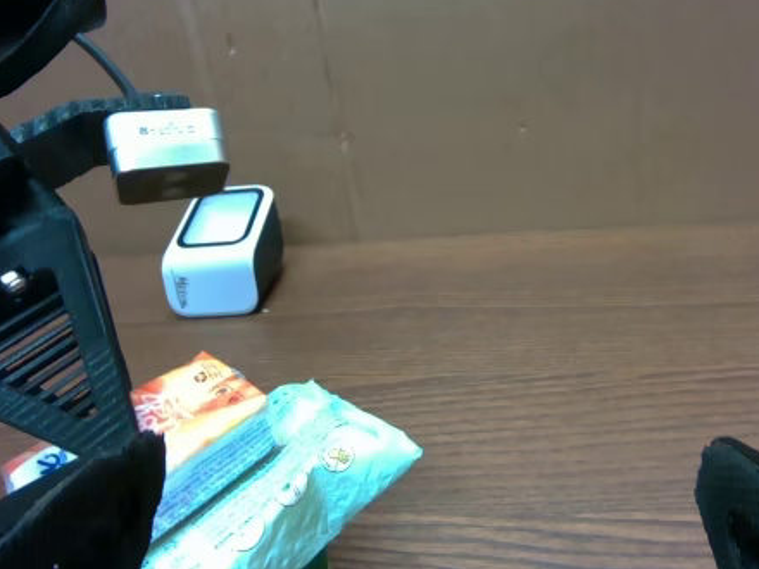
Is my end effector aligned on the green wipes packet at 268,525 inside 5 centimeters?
No.
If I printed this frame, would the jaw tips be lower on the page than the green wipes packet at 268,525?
No.
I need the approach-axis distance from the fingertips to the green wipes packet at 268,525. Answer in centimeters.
5.6
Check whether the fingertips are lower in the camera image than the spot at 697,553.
No.
